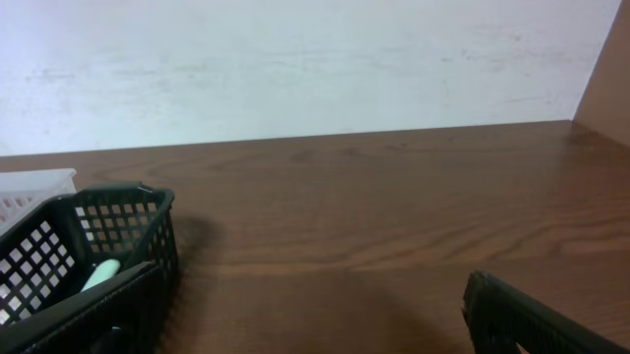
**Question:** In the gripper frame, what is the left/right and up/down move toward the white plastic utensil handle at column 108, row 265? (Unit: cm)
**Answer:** Left 21.1 cm, down 14.9 cm

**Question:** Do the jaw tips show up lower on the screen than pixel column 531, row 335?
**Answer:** Nope

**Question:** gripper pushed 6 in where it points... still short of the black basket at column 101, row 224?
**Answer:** Yep

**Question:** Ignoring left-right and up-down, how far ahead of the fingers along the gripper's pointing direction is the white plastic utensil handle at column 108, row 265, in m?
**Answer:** Around 0.186 m

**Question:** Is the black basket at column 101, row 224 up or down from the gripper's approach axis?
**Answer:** Down

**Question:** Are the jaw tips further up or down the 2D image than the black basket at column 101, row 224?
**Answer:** Down

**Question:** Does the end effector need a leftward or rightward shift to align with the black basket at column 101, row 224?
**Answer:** Left

